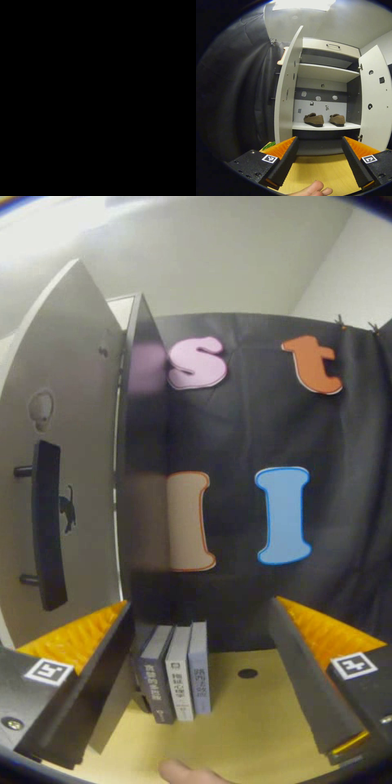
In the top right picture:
(1) What's the range from the camera to the shoe cabinet at (x=326, y=81) in inches? A rough figure will do. Use a full sentence.
Solution: The z-distance from the camera to the shoe cabinet at (x=326, y=81) is 29 in.
(2) Need depth of the spot at pixel (x=309, y=100) from the camera. (in inches) A rough figure will do. Use a full sentence.
Solution: The estimated depth of the spot at pixel (x=309, y=100) from the camera is 29 in.
(3) which is deeper the spot at pixel (x=306, y=134) or the spot at pixel (x=329, y=33)
Use a full sentence.
Solution: Depth comparison of the spot at pixel (x=306, y=134) and the spot at pixel (x=329, y=33): the farther is the spot at pixel (x=329, y=33).
(4) Who's closer to the camera, the spot at pixel (x=379, y=90) or the spot at pixel (x=368, y=89)? Use a full sentence.
Solution: In this photo, of the spot at pixel (x=379, y=90) and the spot at pixel (x=368, y=89), the one closer to the camera is the spot at pixel (x=379, y=90).
